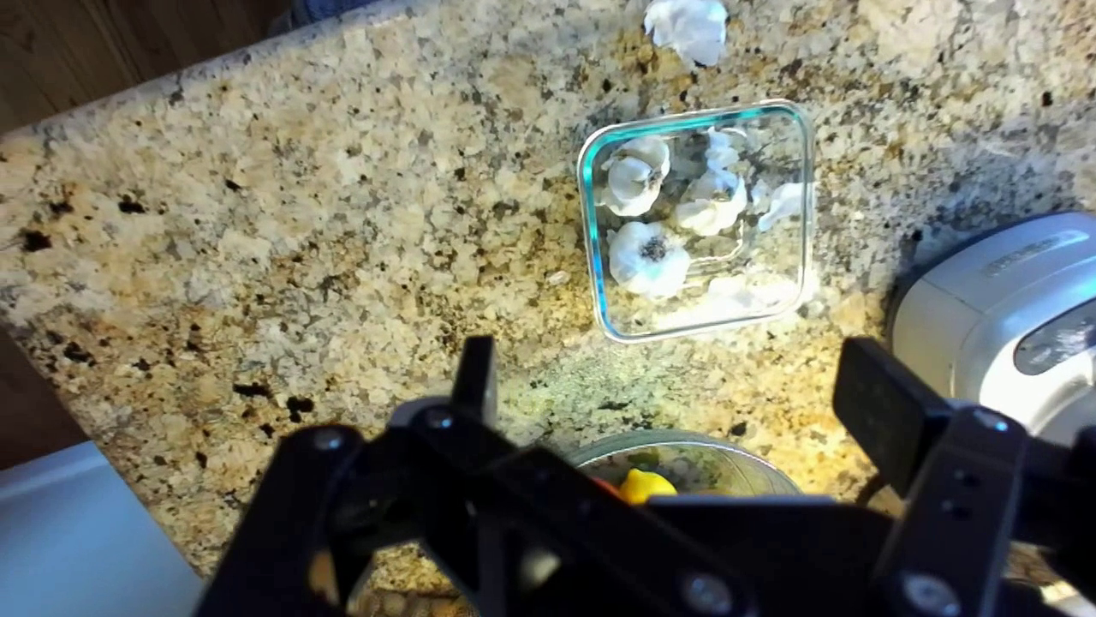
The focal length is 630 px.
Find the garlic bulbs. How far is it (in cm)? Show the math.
Pixel: (639, 267)
Endpoints: (609, 260), (690, 260)
Apparent size = 690 - 609 = 81 px
Actual size ≈ 6.3 cm
Distance = focal length · actual size / apparent size = 630 · 6.3 / 81 = 49.0 cm
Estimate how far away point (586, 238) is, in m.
0.51
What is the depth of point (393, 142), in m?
0.47
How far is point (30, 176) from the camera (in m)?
0.45
